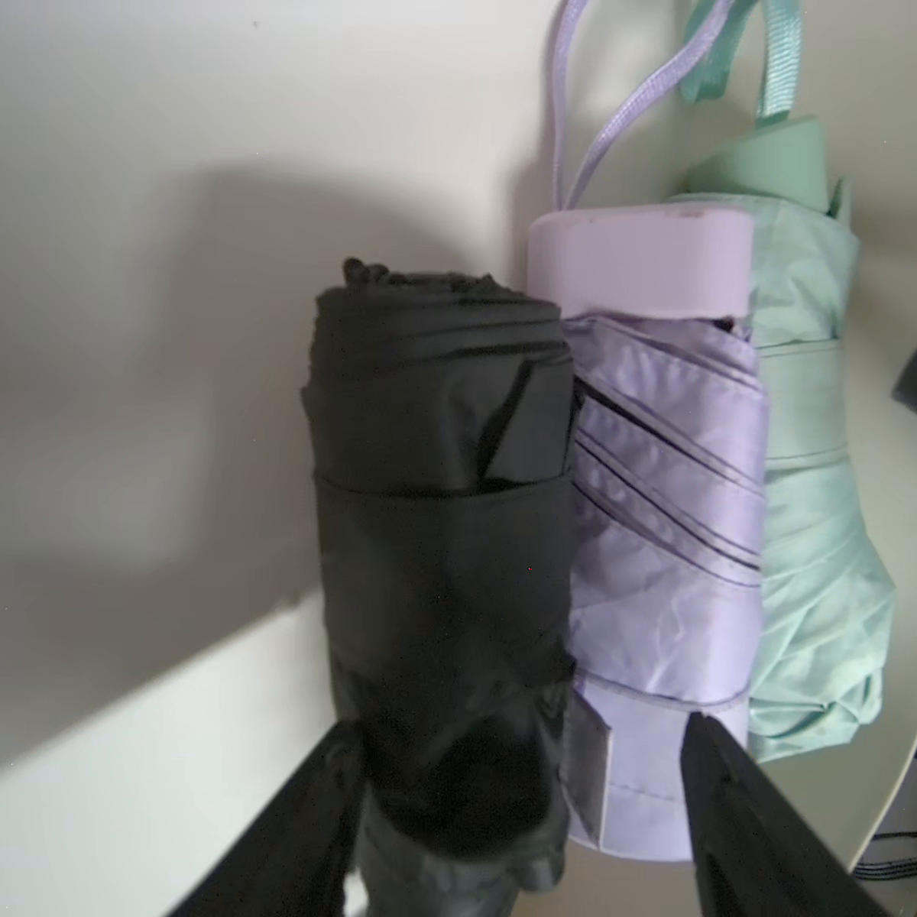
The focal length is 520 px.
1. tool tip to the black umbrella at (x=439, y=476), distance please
about 5.2 cm
